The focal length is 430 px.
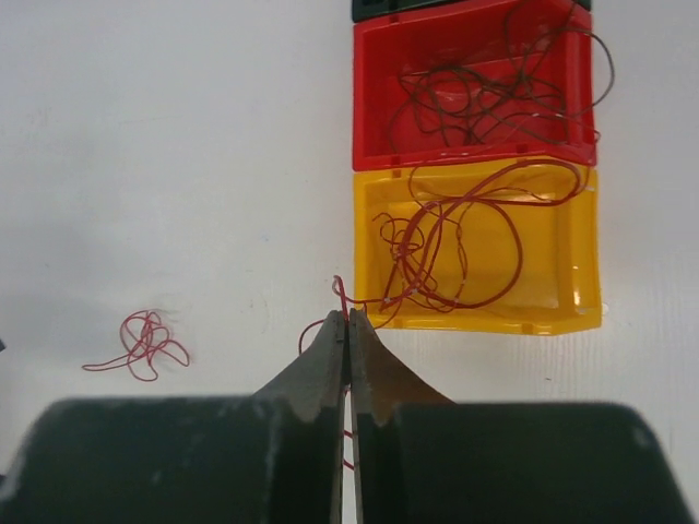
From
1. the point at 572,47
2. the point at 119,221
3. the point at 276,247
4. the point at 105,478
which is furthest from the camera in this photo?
the point at 119,221

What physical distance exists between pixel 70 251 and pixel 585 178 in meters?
0.568

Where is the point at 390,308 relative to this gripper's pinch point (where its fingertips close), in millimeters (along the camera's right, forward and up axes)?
(33, 187, -14)

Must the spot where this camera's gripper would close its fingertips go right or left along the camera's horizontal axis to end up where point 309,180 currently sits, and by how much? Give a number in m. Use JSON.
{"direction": "left", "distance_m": 0.040}

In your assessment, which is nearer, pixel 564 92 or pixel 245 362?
pixel 564 92

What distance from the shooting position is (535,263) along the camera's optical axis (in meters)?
0.354

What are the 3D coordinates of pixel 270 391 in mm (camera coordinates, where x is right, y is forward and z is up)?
(-15, 82, -24)

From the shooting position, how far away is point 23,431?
0.541 metres

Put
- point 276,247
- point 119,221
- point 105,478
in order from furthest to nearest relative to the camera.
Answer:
point 119,221
point 276,247
point 105,478

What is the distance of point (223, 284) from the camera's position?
0.455 metres

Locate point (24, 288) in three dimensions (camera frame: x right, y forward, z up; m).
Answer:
(-0.427, 0.551, -0.027)

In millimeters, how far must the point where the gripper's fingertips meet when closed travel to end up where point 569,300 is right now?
232

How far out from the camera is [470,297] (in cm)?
37.0

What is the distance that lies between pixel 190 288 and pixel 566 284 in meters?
0.370

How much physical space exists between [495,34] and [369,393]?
348 millimetres

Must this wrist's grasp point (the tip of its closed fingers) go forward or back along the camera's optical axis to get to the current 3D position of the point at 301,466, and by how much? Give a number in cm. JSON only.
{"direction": "back", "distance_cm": 10.2}

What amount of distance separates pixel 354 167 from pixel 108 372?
15.45 inches

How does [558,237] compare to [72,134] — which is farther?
[72,134]

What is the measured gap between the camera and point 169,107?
488 mm

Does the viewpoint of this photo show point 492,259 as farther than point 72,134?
No

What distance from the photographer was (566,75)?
12.43 inches

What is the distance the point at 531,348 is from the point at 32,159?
642 millimetres

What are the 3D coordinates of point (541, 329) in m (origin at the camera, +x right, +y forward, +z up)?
(0.127, 0.284, -0.041)

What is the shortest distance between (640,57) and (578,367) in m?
0.255

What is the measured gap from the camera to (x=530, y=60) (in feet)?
1.162

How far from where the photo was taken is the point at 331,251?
1.369 feet

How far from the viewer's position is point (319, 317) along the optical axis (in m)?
0.418
